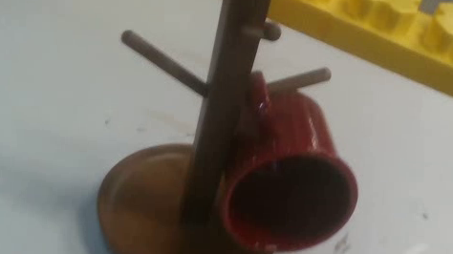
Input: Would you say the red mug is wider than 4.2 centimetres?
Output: yep
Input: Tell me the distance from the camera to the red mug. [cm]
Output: 47.1 centimetres
